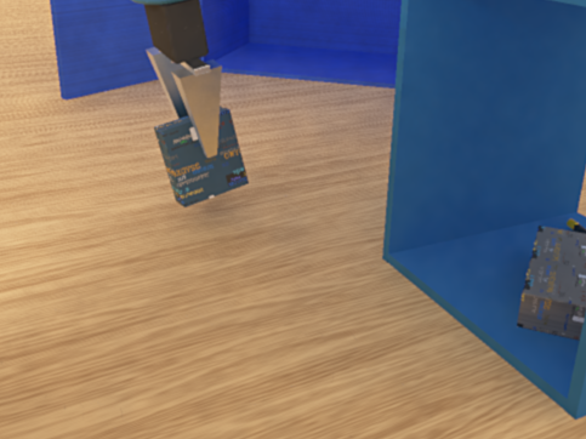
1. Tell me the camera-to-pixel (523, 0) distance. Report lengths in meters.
I'd say 0.61 metres.
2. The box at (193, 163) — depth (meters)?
0.70 metres, roughly.
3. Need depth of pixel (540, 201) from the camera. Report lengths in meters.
Its depth is about 0.72 metres.
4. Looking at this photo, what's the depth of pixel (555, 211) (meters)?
Looks like 0.73 metres.
